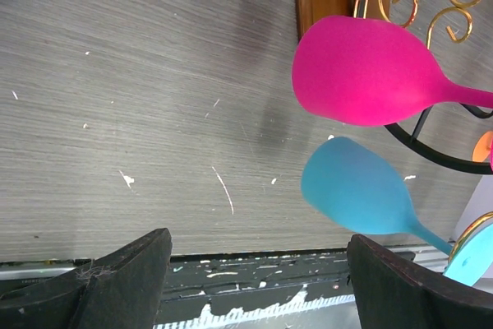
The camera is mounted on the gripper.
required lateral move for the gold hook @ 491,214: Right.
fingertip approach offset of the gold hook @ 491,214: 5.5 centimeters.
